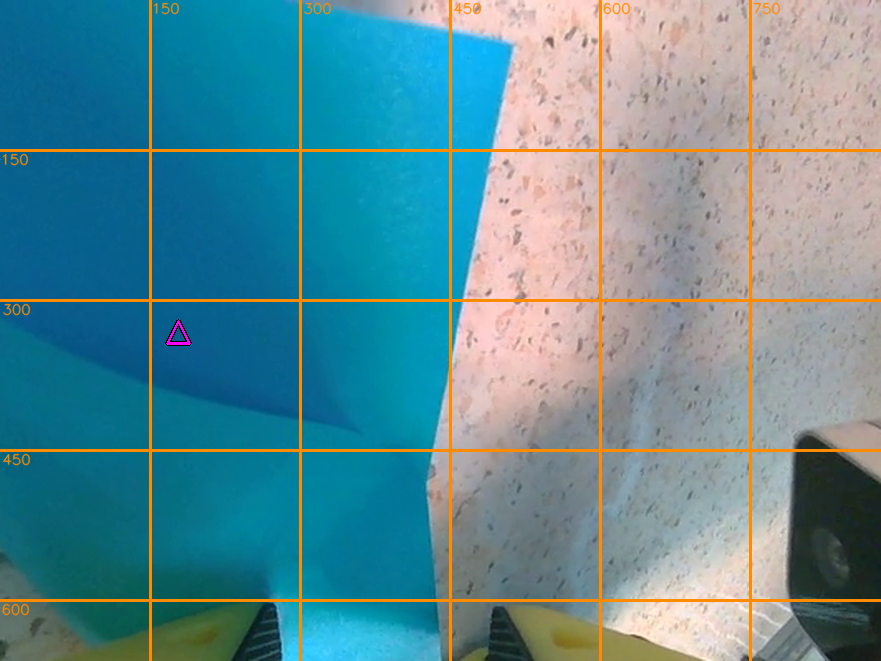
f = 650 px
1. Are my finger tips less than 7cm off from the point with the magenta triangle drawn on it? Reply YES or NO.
YES
